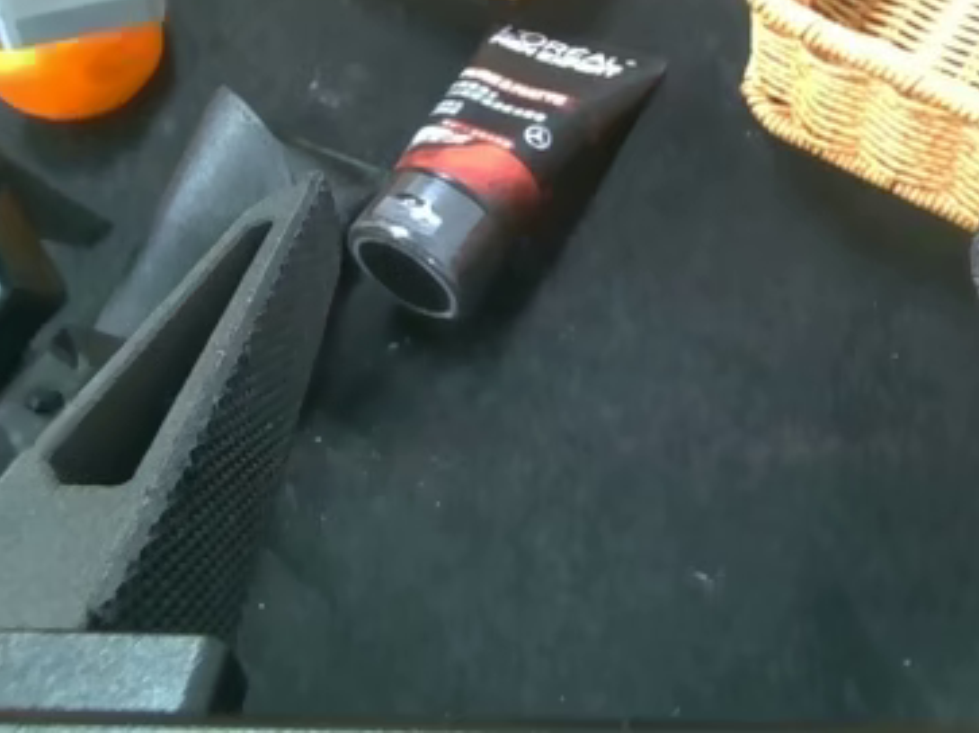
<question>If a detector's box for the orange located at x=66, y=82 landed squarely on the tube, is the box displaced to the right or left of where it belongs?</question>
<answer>Right</answer>
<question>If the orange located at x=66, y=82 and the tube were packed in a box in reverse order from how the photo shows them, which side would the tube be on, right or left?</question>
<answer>Left</answer>
